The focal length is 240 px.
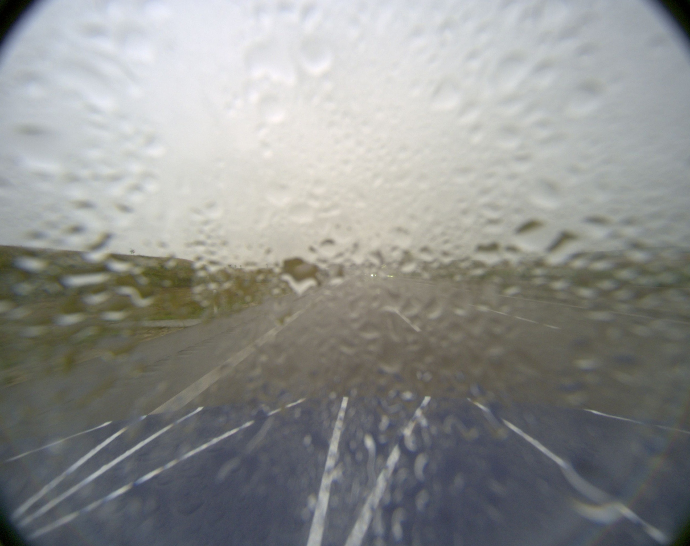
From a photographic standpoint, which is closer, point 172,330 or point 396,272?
point 172,330

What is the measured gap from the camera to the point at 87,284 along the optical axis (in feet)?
69.3

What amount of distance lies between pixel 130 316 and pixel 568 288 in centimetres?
1987

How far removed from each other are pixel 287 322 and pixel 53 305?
17575 mm

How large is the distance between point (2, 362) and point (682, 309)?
18.5m

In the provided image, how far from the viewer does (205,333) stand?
7.24m

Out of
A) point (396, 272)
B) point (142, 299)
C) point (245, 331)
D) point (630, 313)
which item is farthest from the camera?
point (396, 272)

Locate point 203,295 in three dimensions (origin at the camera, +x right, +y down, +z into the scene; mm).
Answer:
(-11063, 1499, 18737)

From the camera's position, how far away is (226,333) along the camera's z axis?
23.3ft

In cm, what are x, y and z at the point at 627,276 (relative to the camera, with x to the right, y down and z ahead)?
(1104, 2, 950)

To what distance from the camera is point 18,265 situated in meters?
19.2

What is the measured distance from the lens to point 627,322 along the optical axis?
23.5 feet

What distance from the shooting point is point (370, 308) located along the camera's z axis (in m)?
11.2

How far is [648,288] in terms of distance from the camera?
8.52 meters

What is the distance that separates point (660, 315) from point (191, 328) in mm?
15201

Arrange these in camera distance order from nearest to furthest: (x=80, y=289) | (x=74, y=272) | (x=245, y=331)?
(x=245, y=331) < (x=80, y=289) < (x=74, y=272)

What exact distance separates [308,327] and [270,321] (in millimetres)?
2048

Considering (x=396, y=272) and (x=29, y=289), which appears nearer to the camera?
(x=29, y=289)

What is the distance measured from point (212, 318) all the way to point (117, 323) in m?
3.31

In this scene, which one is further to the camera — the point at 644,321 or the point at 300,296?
the point at 300,296

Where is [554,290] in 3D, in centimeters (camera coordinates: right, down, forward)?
(1046, 76, 1216)

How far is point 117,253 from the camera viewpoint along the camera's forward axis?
77.9 metres

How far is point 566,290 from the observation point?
11.5 m
